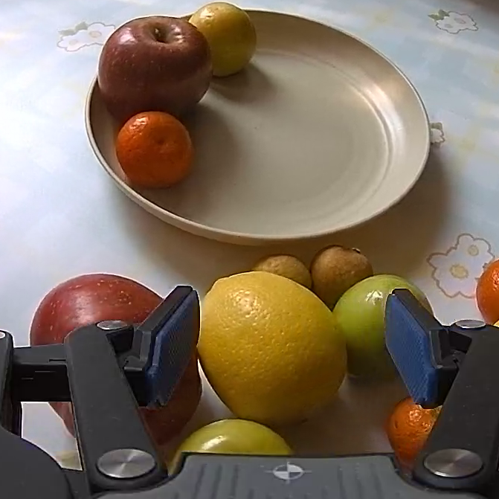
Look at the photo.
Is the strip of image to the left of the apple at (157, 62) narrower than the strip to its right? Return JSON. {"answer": "yes"}
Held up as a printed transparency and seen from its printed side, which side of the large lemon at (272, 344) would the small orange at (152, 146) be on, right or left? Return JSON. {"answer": "left"}
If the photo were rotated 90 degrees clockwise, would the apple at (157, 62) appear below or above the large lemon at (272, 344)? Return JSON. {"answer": "above"}
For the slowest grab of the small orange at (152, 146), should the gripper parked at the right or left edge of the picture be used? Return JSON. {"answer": "right"}
